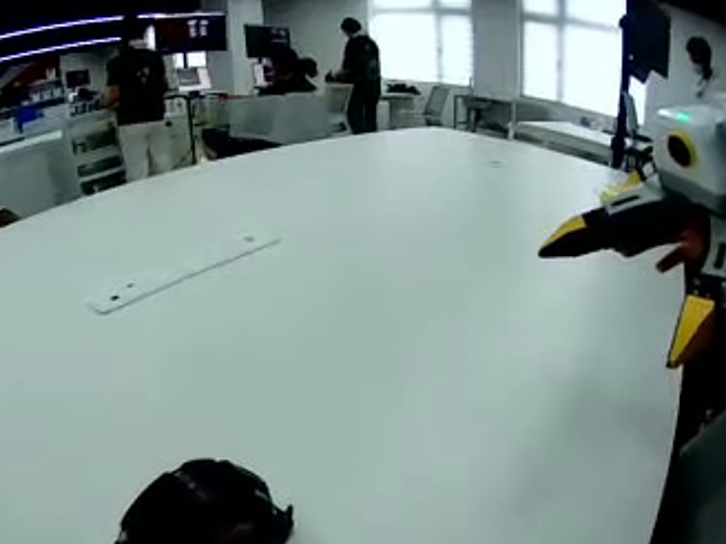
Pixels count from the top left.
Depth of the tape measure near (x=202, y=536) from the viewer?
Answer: 17.1 cm.
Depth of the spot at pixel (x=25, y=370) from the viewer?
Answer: 37.5 cm.
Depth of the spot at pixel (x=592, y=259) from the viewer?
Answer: 73.1 cm.
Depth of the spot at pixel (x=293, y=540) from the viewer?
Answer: 24.9 cm.
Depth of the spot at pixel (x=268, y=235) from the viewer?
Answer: 72.0 cm.
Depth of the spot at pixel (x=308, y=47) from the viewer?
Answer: 680.1 cm.
